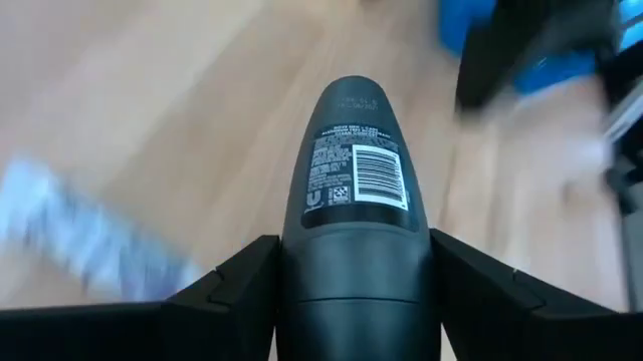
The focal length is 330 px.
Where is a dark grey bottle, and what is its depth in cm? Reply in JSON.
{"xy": [358, 196], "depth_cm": 8.8}
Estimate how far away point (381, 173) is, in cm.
9.4
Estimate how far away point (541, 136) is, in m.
0.347
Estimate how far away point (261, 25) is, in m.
0.225
